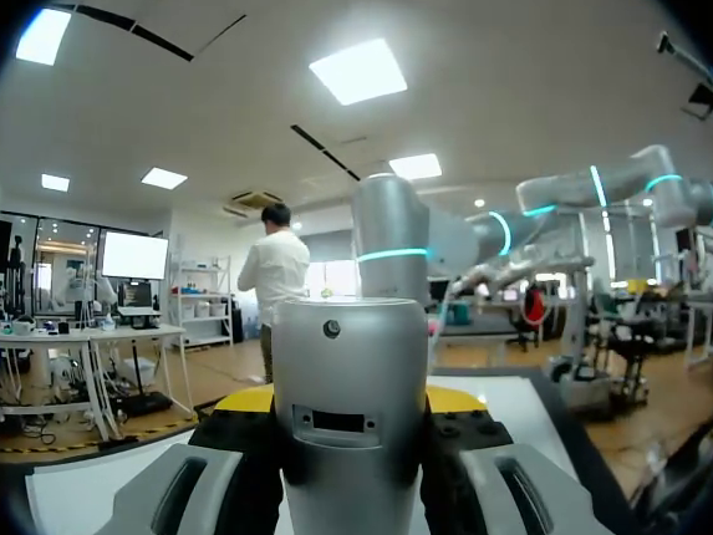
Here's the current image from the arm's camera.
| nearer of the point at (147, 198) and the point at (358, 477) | The point at (358, 477) |
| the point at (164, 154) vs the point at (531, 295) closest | The point at (164, 154) |
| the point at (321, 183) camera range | 3.78 meters |
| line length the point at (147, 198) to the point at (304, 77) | 3.54 meters |
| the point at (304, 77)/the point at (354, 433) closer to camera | The point at (354, 433) |
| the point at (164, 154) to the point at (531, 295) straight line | 5.51 meters |
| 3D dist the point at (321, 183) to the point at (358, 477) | 3.98 meters |
